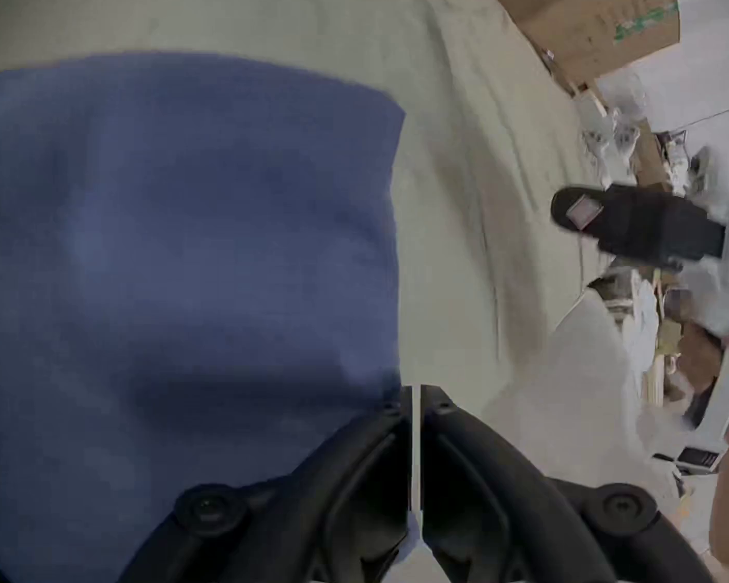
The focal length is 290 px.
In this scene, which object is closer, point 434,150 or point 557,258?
point 434,150

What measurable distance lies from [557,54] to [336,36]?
2.818 ft

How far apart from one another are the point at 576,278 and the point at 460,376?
23.0 cm

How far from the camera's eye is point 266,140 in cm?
11.0

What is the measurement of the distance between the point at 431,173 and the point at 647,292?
0.931m

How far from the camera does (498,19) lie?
0.353m

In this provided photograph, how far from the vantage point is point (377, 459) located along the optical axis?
7.3 cm

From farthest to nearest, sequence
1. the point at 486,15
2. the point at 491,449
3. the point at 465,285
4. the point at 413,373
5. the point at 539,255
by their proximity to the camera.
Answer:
the point at 486,15
the point at 539,255
the point at 465,285
the point at 413,373
the point at 491,449

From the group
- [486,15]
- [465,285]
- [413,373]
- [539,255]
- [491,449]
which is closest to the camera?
[491,449]

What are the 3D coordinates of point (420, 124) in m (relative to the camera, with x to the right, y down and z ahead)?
(0.035, -0.112, 0.174)

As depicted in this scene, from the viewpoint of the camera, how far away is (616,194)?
5.58 inches

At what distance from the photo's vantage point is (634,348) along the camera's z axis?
519 mm

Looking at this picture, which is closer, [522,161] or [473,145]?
[473,145]

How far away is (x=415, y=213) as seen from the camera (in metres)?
0.159

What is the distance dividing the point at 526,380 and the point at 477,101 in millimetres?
253

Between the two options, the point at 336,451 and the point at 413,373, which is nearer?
the point at 336,451

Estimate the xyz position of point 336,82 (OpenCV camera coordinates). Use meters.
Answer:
(-0.021, -0.118, 0.141)

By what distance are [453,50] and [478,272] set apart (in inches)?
9.36

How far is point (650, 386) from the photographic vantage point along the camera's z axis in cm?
63.5

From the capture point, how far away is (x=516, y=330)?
0.650ft

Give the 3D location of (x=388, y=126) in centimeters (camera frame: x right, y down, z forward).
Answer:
(1.1, -9.6, 15.4)

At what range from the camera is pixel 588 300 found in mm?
292
